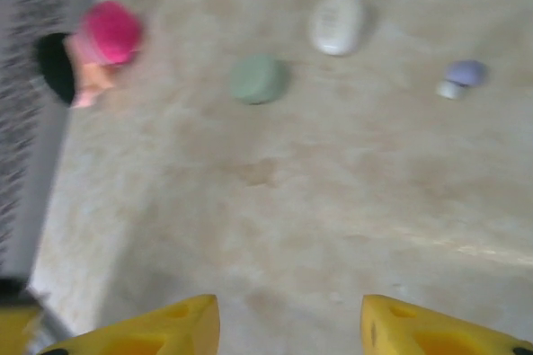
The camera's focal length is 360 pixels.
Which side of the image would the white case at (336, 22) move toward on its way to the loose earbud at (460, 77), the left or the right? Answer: right
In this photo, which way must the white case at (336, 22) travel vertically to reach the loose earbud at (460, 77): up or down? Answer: down
